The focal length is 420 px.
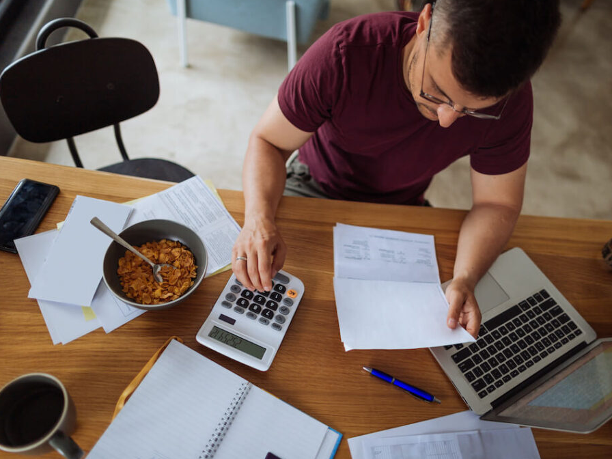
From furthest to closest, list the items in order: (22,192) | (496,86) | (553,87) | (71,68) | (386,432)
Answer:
(553,87)
(71,68)
(22,192)
(386,432)
(496,86)

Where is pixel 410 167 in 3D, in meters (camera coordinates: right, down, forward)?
(0.26, -0.15, 1.02)

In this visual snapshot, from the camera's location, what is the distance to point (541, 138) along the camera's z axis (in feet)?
7.50

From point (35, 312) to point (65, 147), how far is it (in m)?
1.39

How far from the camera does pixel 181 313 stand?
2.57 ft

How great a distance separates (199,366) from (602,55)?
317 centimetres

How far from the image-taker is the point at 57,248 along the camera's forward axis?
82 centimetres

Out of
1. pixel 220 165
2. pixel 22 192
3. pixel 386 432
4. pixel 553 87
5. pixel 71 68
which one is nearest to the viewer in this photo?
pixel 386 432

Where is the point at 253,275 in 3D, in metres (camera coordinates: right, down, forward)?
(-0.10, 0.09, 0.79)

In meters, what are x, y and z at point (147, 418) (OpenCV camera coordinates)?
(-0.25, 0.30, 0.67)

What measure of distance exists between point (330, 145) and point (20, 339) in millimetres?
776

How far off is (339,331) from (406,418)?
0.62 feet

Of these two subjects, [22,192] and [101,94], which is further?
[101,94]

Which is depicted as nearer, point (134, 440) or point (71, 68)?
point (134, 440)

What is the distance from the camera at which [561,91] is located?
97.7 inches

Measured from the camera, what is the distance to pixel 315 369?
760 mm

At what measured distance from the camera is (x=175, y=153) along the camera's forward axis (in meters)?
1.98

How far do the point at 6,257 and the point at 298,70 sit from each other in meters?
0.67

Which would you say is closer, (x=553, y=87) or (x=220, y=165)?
(x=220, y=165)

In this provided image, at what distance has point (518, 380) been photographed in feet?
2.63

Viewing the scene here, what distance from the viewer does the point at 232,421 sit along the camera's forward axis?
2.29ft

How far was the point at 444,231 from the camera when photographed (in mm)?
969

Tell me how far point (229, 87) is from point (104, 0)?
2.97ft
